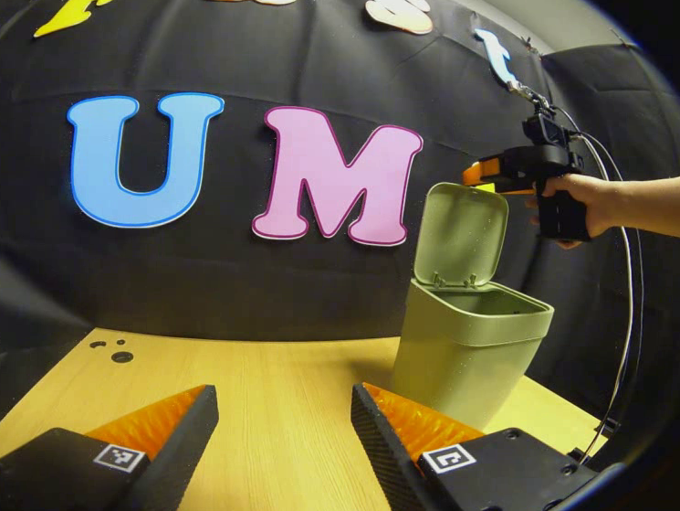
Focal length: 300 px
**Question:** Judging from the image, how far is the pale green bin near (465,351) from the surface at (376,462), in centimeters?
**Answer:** 30.6 cm

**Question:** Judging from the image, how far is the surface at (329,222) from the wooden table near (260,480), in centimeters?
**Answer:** 53.1 cm

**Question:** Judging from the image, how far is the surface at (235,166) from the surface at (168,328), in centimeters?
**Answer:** 43.7 cm

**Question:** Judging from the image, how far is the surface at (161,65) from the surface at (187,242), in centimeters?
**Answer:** 42.6 cm

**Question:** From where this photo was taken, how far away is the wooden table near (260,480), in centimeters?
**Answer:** 27.3 cm

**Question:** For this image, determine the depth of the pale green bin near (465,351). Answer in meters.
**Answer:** 0.347 m

